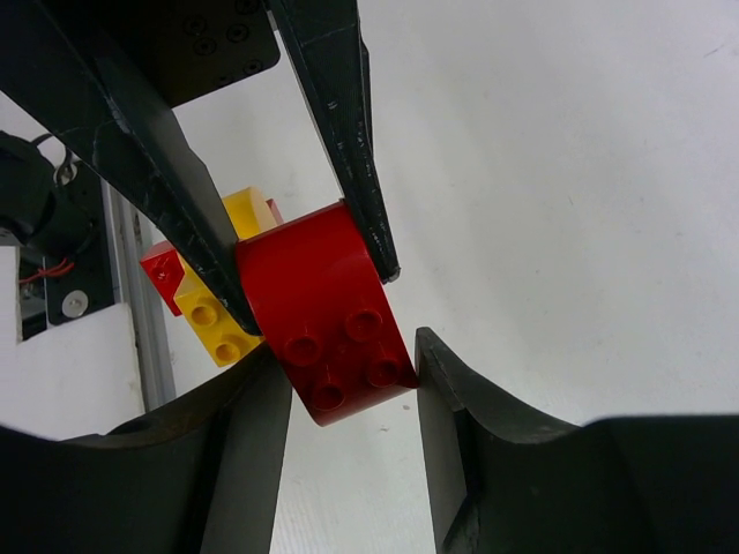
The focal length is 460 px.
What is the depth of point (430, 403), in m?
0.094
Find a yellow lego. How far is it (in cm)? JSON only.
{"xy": [226, 343], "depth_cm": 16.4}
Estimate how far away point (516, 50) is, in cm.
50.2
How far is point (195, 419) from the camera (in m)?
0.078
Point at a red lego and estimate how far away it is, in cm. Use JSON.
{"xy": [312, 283], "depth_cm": 11.2}
